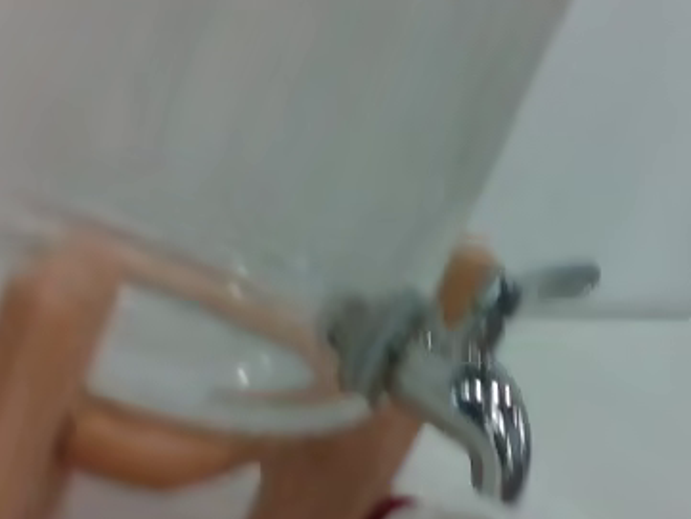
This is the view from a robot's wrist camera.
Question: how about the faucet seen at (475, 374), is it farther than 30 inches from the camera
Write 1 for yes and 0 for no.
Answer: 0

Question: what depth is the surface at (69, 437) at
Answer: 10.6 inches

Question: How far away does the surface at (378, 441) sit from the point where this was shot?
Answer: 15.2 inches

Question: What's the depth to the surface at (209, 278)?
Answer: 12.5 inches

